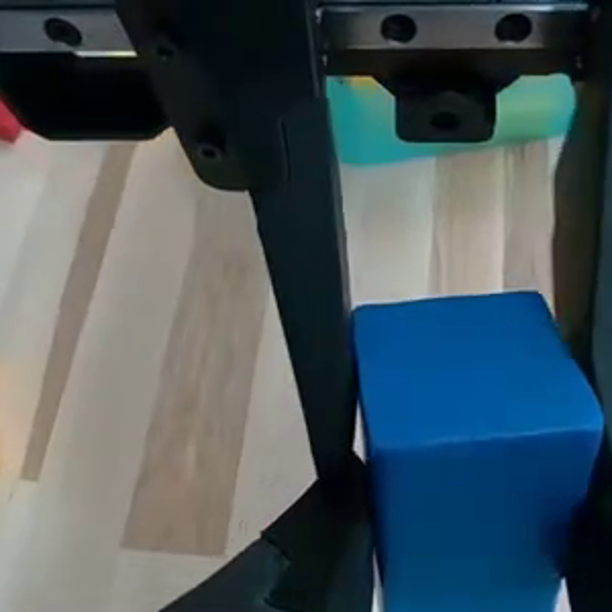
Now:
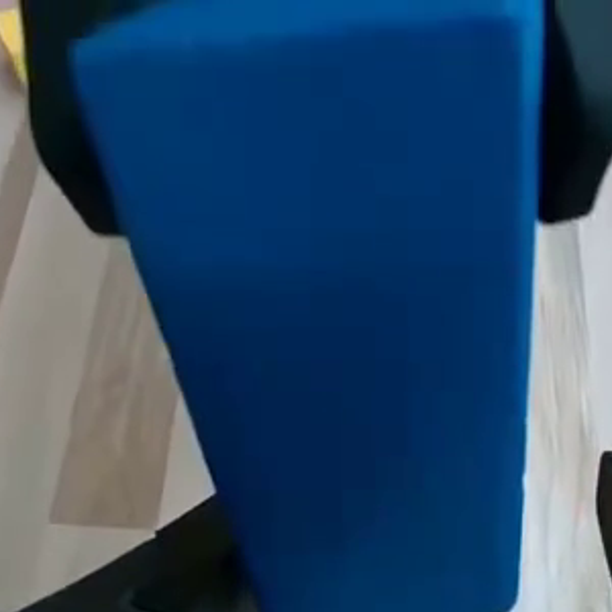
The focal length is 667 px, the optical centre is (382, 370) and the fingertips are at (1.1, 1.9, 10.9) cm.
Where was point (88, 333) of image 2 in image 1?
[162, 362]
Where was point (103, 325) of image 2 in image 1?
[175, 354]
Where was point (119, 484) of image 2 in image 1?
[188, 511]
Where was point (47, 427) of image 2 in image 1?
[122, 453]
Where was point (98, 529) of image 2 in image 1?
[167, 555]
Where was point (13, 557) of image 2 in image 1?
[88, 579]
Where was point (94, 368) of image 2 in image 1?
[167, 396]
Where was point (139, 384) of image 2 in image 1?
[207, 414]
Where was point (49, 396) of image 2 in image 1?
[124, 423]
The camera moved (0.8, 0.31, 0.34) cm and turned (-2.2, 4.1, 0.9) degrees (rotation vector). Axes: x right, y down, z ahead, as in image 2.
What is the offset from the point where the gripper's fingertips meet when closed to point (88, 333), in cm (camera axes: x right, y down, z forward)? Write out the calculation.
Match in image 1: (162, 362)
Lens distortion: small
Corrected for the turn = (162, 362) rotated by (2.2, -4.1, -0.9) degrees = (107, 340)
Disparity in x = 107 − 88 = 19 px
Pixels from centre = 107 − 382 = -275 px
Depth = (focal length × move right − pixels from centre × move ahead) ÷ disparity = (667 × 0.8 − (-275) × 0.34) ÷ 19 = (533.6 − (-93.5)) ÷ 19 = 627.1 ÷ 19 = 33.0 cm
Right of the camera = (x − centre x) × depth ÷ focal length = (88 − 382) × 33.0 ÷ 667 = -14.5 cm
Down from the camera = (y − centre y) × depth ÷ focal length = (333 − 370) × 33.0 ÷ 667 = -1.8 cm
From the fingertips = (right, down, depth) − fingertips = (-14.5, -1.8, 33.0) − (1.1, 1.9, 10.9) = (-15.6, -3.7, 22.1) cm
Between the fingers? no
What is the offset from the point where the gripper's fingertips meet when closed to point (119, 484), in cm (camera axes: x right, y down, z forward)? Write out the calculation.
Match in image 1: (188, 511)
Lens distortion: small
Corrected for the turn = (188, 511) rotated by (2.2, -4.1, -0.9) degrees = (139, 491)
Disparity in x = 139 − 119 = 20 px
Pixels from centre = 139 − 382 = -243 px
Depth = (focal length × move right − pixels from centre × move ahead) ÷ disparity = (667 × 0.8 − (-243) × 0.34) ÷ 20 = (533.6 − (-82.62)) ÷ 20 = 616.22 ÷ 20 = 30.8 cm
Right of the camera = (x − centre x) × depth ÷ focal length = (119 − 382) × 30.8 ÷ 667 = -12.1 cm
Down from the camera = (y − centre y) × depth ÷ focal length = (484 − 370) × 30.8 ÷ 667 = 5.3 cm
From the fingertips = (right, down, depth) − fingertips = (-12.1, 5.3, 30.8) − (1.1, 1.9, 10.9) = (-13.2, 3.4, 19.9) cm
Between the fingers? no
